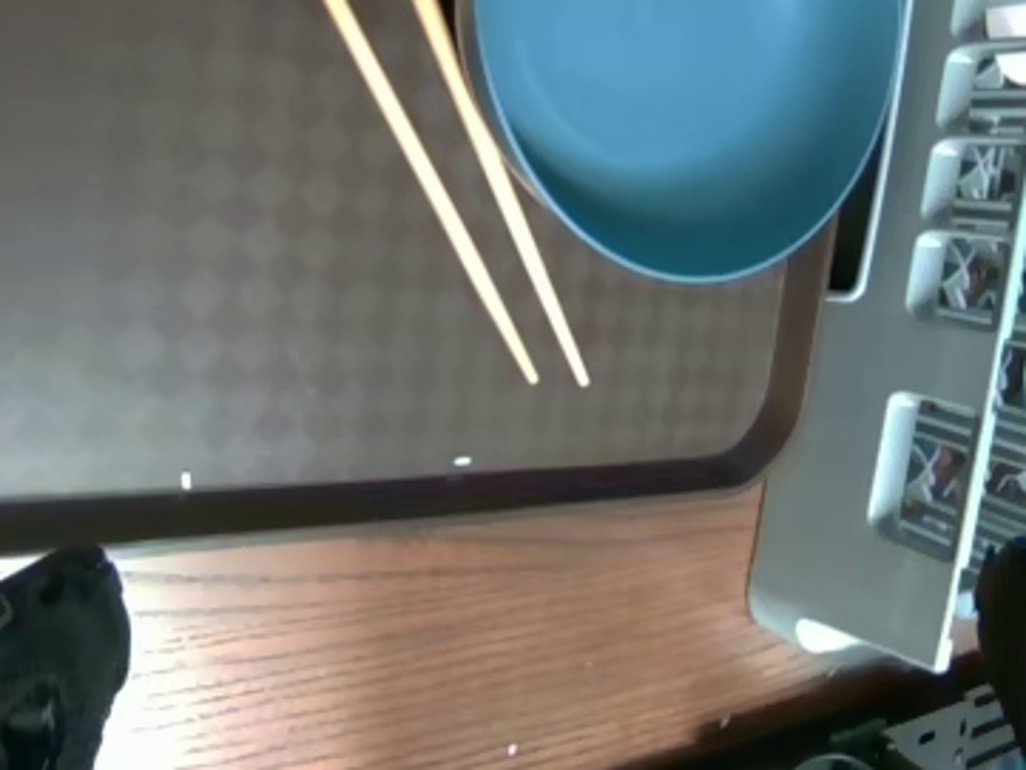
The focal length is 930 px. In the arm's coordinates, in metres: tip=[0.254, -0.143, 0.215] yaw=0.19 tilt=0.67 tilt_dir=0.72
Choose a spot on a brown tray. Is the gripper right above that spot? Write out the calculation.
Brown tray: pixel (46, 274)
Where the gripper would land: (123, 291)
Error right in the image: about -0.020 m
Error up in the image: about 0.006 m
Image right, in the arm's axes = (cos(yaw), sin(yaw)) = (cos(0.19), sin(0.19)) = (0.982, 0.189)
Image up, in the arm's axes = (-sin(yaw), cos(yaw)) = (-0.189, 0.982)
Move = error right * image right + error up * image up = -0.020 * (0.982, 0.189) + 0.006 * (-0.189, 0.982) = (-0.021, 0.002) m
New position = tip + move = (0.254, -0.143) + (-0.021, 0.002) = (0.233, -0.141) m
Length of the move = sqrt((-0.021)^2 + 0.002^2) = 0.021 m
Lined up (within 0.02 m)? 0.021 >= 0.02, so no
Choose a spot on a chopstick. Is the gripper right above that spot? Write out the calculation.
Chopstick: pixel (476, 274)
Where the gripper would land: (123, 291)
Error right in the image: about 0.121 m
Error up in the image: about -0.004 m
Image right, in the arm's axes = (cos(yaw), sin(yaw)) = (cos(0.19), sin(0.19)) = (0.982, 0.189)
Image up, in the arm's axes = (-sin(yaw), cos(yaw)) = (-0.189, 0.982)
Move = error right * image right + error up * image up = 0.121 * (0.982, 0.189) + (-0.004) * (-0.189, 0.982) = (0.120, 0.019) m
New position = tip + move = (0.254, -0.143) + (0.120, 0.019) = (0.374, -0.124) m
Length of the move = sqrt(0.120^2 + 0.019^2) = 0.121 m
Lined up (within 0.02 m)? 0.121 >= 0.02, so no
